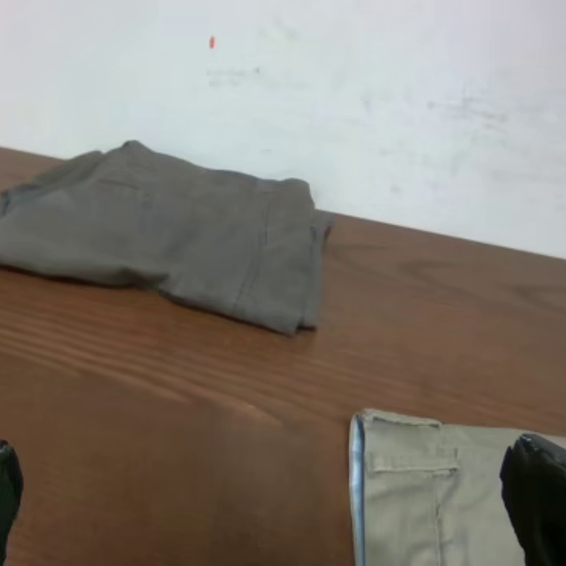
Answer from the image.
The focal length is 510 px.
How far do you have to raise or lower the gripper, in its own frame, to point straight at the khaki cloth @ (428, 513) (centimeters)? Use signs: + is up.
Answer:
-14.4
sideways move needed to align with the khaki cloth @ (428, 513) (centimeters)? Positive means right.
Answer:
+8.4
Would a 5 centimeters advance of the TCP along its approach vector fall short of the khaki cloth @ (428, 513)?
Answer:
yes
